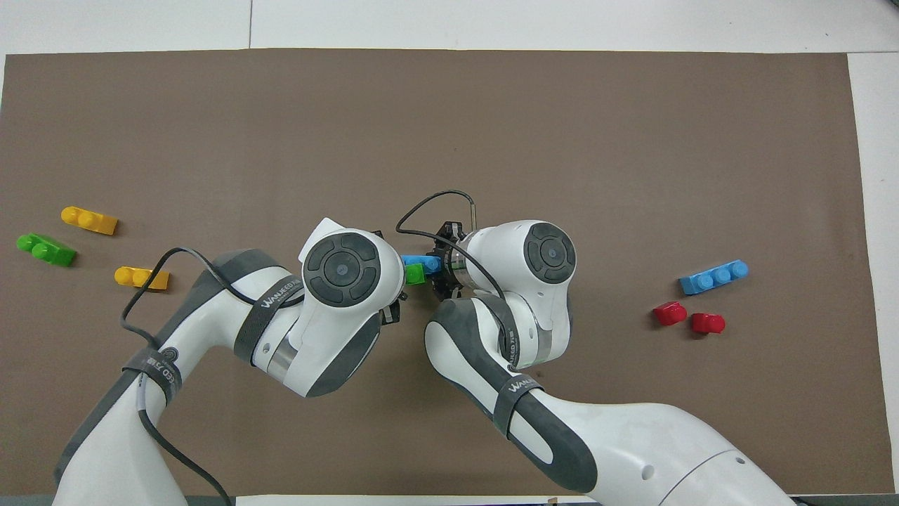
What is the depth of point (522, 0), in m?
0.916
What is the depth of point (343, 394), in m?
0.836
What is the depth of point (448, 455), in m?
0.817
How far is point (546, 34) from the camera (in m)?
0.910
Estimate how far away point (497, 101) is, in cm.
88.8
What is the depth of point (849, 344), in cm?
84.1
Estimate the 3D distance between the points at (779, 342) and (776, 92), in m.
0.456
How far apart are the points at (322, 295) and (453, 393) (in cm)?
47.1
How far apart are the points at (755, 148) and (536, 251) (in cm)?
61.4
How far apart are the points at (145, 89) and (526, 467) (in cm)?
96.9
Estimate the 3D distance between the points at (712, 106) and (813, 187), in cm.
23.3
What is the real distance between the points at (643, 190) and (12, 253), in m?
1.136
